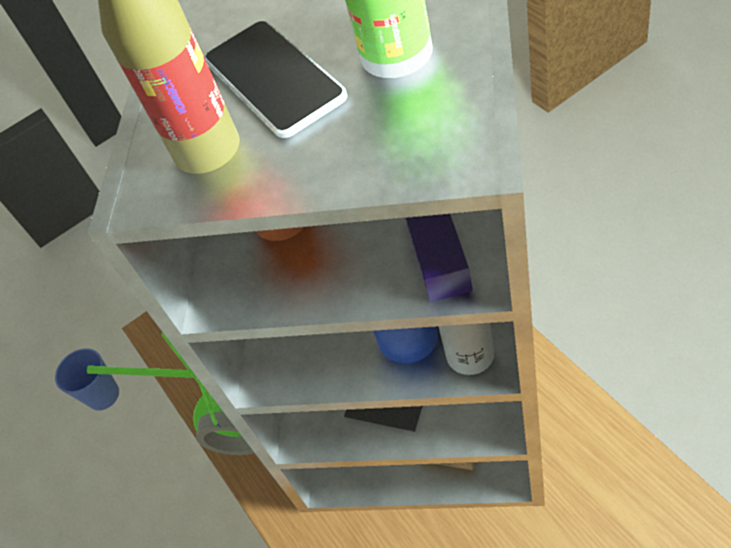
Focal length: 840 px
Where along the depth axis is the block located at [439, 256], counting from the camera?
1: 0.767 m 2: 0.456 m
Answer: 1
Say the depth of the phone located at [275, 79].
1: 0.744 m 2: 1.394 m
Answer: 1
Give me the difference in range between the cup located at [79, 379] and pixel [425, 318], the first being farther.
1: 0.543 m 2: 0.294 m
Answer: 1
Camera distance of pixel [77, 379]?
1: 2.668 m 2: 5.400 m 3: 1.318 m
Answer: 3
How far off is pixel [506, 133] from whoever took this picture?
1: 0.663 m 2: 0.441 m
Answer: 1
